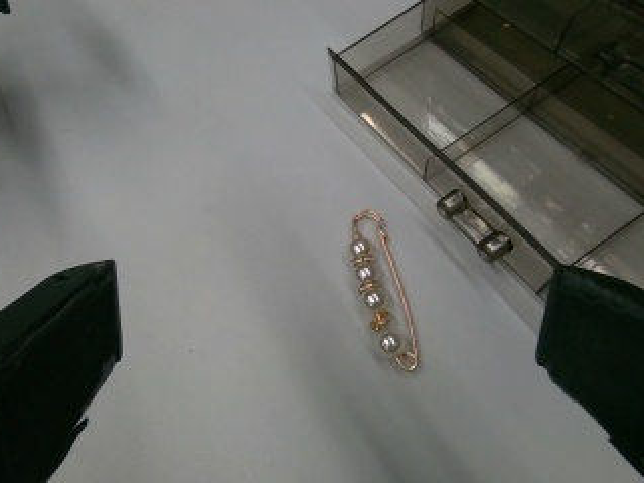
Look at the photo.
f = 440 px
Measure the point at [206, 228] to the point at [628, 157], straight line.
Options: 194 millimeters | 110 millimeters
Answer: 194 millimeters
What is the distance between the camera and the point at [174, 79]?
Options: 273 millimeters | 553 millimeters
Answer: 273 millimeters
The point at [89, 220] — depth?
Options: 154 millimeters | 102 millimeters | 232 millimeters | 68 millimeters
Answer: 232 millimeters
